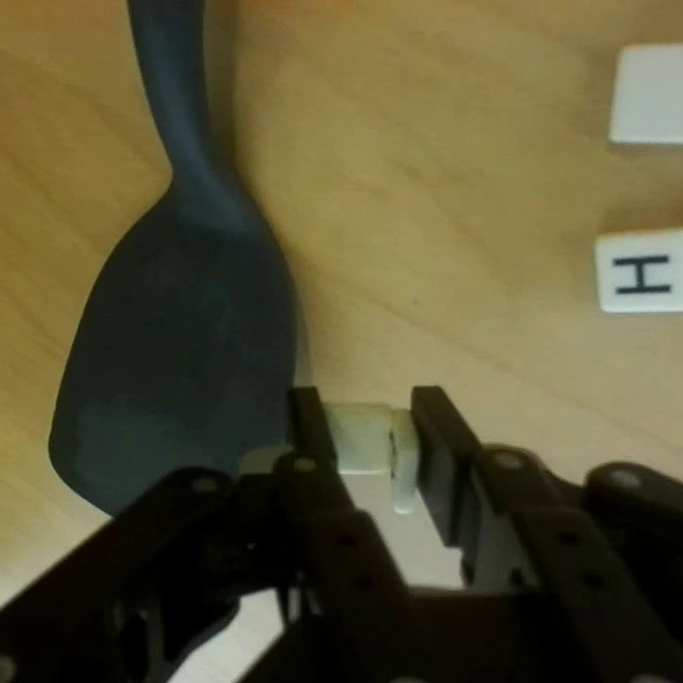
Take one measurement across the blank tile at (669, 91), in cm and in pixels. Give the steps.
Physical span ≈ 1.9 cm
Edges: (669, 144), (670, 43)
Span in the image = √((670 − 669)² + (144 − 43)²) = 101 px
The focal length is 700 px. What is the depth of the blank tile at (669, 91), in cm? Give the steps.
Distance = focal length × physical span / span in the image = 700 × 1.9 / 101 = 13.2 cm
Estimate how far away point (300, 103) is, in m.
0.188
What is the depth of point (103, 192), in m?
0.246
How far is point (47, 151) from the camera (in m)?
0.252
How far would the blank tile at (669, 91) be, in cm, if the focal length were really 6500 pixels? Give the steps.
Distance = focal length × physical span / span in the image = 6500 × 1.9 / 101 = 122.3 cm
